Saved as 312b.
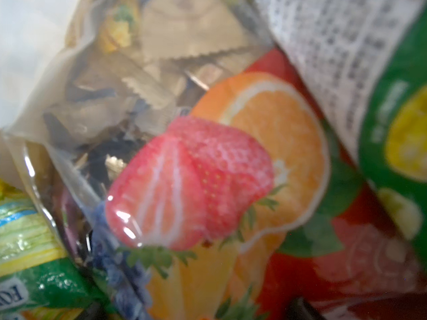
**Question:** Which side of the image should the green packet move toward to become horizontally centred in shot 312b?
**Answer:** right

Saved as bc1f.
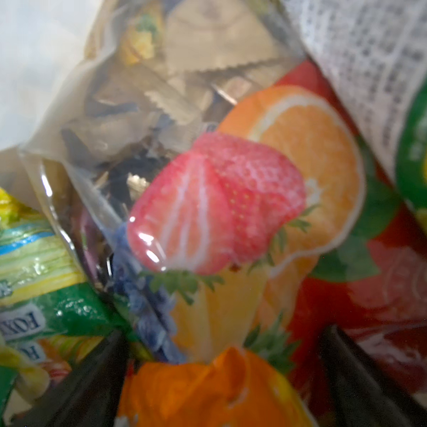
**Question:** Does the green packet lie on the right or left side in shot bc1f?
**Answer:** left

